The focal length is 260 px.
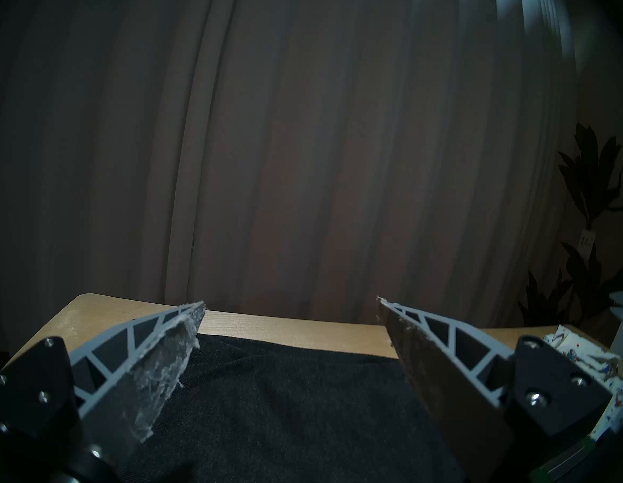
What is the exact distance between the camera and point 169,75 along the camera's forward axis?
687mm

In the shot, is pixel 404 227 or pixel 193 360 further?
pixel 404 227

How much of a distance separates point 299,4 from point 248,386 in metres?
1.06

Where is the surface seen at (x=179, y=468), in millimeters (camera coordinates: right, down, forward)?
(-89, 157, 147)

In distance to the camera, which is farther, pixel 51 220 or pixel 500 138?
pixel 500 138

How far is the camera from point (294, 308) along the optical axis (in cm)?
100.6

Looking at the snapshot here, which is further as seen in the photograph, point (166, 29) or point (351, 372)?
point (166, 29)

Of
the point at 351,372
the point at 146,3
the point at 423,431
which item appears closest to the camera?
the point at 423,431

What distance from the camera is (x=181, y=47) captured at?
26.57 inches

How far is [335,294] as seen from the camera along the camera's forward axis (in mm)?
1032

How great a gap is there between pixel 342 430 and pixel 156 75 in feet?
3.12

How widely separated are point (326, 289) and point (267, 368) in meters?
0.74

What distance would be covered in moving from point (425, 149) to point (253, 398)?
98.6 cm

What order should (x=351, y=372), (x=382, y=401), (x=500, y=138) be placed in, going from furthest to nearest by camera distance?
(x=500, y=138), (x=351, y=372), (x=382, y=401)

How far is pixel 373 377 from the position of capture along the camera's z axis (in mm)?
298

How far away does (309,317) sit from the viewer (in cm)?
103.2

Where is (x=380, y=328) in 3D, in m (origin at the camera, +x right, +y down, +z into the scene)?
(0.123, 0.154, 0.461)

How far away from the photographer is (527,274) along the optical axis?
1.27 m

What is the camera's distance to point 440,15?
2.771ft

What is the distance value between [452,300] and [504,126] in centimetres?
79.3

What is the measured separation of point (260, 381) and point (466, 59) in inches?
50.20

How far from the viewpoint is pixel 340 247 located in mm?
987

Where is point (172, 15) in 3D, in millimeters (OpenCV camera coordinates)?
(-421, -694, 640)
